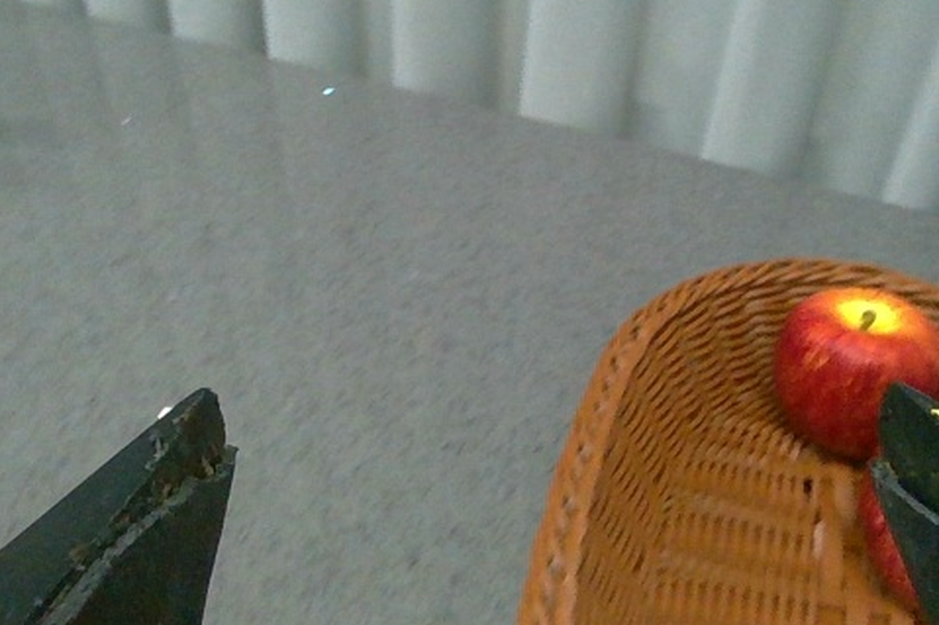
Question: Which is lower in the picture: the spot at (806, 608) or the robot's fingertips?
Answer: the spot at (806, 608)

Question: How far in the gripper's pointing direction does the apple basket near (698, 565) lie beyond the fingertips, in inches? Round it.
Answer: 5

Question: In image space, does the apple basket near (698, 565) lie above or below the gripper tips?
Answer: below

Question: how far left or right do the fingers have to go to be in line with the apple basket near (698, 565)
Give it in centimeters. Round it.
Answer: right: 8

